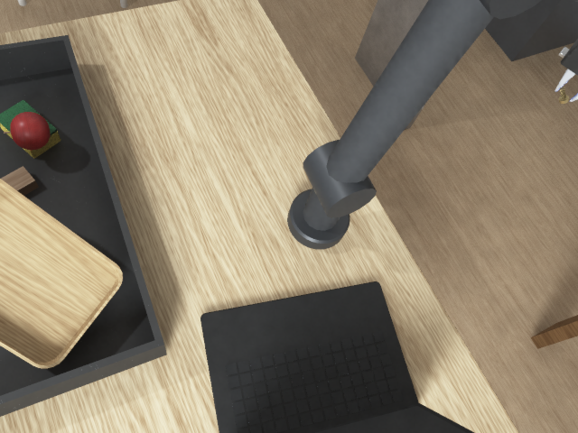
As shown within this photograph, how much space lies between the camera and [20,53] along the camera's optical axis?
2.879 ft

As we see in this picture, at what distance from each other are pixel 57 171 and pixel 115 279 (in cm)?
24.2

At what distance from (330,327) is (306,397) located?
11.7 cm

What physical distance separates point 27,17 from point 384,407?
1.942 meters

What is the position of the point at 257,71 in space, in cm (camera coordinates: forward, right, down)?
(103.4, -6.6, -30.7)

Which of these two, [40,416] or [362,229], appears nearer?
[40,416]

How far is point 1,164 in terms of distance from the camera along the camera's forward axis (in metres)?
0.837

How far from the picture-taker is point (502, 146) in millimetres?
2027

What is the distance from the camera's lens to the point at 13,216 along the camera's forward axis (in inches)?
27.18

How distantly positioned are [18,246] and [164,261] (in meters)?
0.217

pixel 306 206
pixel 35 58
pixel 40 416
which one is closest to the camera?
pixel 40 416

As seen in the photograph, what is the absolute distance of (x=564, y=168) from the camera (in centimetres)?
203.4

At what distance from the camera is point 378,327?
81.6 cm

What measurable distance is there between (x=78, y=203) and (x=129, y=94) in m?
0.252

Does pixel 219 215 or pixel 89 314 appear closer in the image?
pixel 89 314

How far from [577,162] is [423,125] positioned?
2.248 feet

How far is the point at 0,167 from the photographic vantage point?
0.835 meters

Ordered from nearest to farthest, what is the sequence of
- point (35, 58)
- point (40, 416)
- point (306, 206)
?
point (40, 416) < point (306, 206) < point (35, 58)

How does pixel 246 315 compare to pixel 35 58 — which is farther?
pixel 35 58

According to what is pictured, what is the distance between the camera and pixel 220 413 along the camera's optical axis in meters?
0.716

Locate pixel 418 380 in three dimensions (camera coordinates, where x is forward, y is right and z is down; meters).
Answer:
(0.801, 0.212, 0.269)

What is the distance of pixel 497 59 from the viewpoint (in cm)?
225.9

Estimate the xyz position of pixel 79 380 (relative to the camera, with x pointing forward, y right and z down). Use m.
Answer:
(0.672, -0.287, 0.225)
